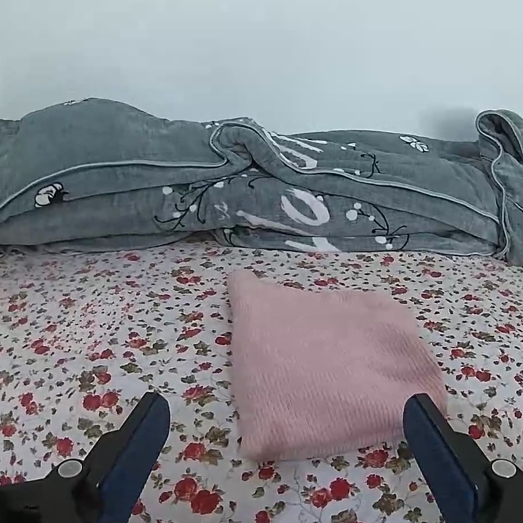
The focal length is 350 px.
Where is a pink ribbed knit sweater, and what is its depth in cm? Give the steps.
Position in the image: (327, 370)
Edge pixels: (232, 366), (433, 358)
Size in the image = sqrt((433 - 232)^2 + (366 - 358)^2) = 201 px
True size ≈ 19.4 cm
Distance = focal length * true size / size in the image = 350 * 19.4 / 201 = 33.8 cm
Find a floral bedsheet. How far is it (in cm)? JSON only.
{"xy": [52, 347], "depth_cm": 39.0}
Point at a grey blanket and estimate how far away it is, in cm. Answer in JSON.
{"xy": [92, 173], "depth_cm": 54.5}
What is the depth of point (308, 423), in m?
0.27
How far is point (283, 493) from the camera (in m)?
0.26
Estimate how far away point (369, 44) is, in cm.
74.7
